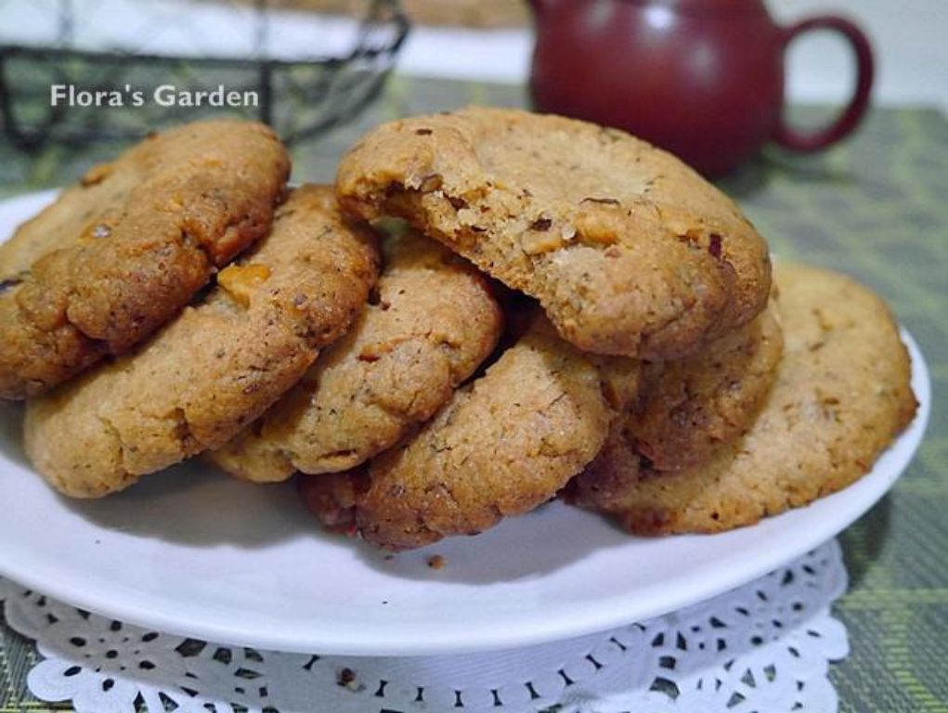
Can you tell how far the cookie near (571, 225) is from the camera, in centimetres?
20.7 cm.
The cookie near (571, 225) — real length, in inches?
2.5 in.
